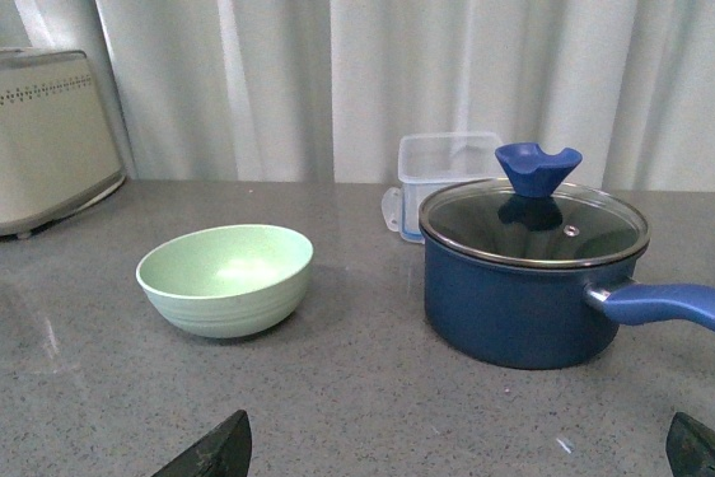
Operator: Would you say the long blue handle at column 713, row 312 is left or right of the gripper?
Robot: Right.
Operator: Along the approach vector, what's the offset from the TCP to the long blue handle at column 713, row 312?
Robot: About 0.150 m.
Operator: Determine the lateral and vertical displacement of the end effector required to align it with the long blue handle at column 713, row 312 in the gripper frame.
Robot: Right by 0.150 m, then down by 0.061 m.
